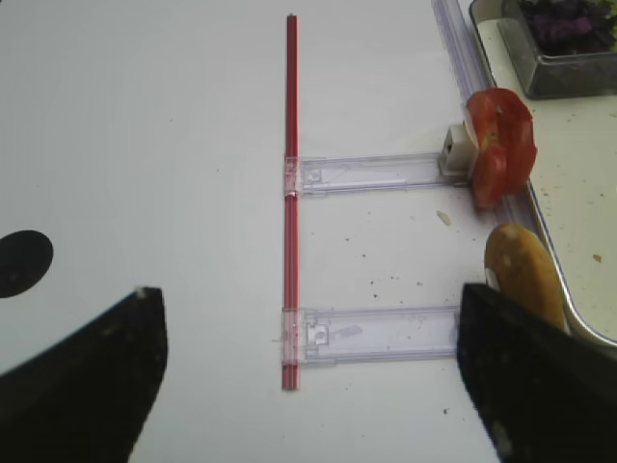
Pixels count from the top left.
distance camera the tray stand tomato slices at 496,146
a) 151.9cm
b) 32.1cm
c) 69.8cm
d) 14.7cm
b)
what depth is the spot at pixel 571,75 at
a) 63.0cm
b) 39.1cm
b)
Estimate the distance that separates the spot at pixel 571,75 and the tray stand tomato slices at 496,146.
a) 13.2cm
b) 8.2cm
c) 5.1cm
d) 21.2cm
a)
